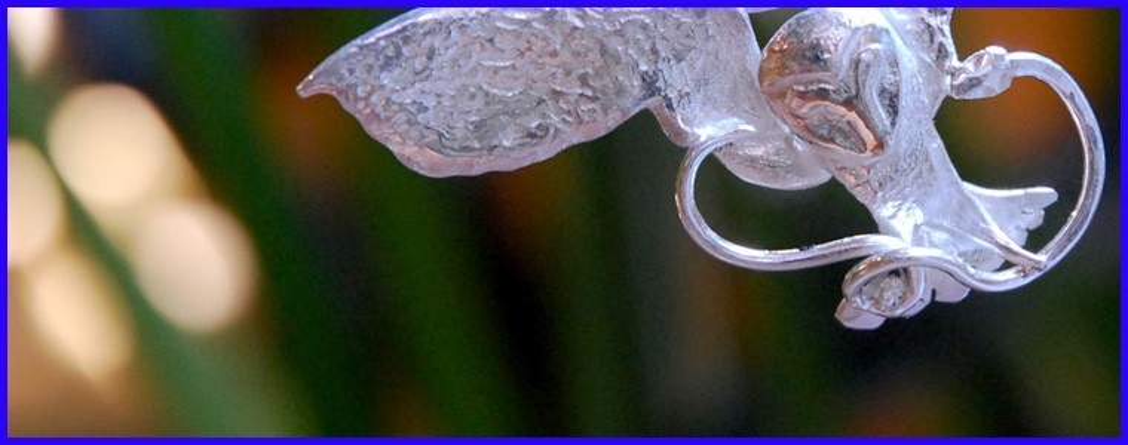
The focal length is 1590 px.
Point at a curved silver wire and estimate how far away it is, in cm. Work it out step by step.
Position in the image: (898, 248)
Edge pixels: (711, 254), (1103, 174)
Size in the image = sqrt((1103 - 711)^2 + (254 - 174)^2) = 400 px
True size: about 2.1 cm
Depth = focal length * true size / size in the image = 1590 * 2.1 / 400 = 8.3 cm
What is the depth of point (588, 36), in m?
0.079
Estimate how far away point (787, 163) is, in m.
0.086
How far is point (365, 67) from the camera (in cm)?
7.5
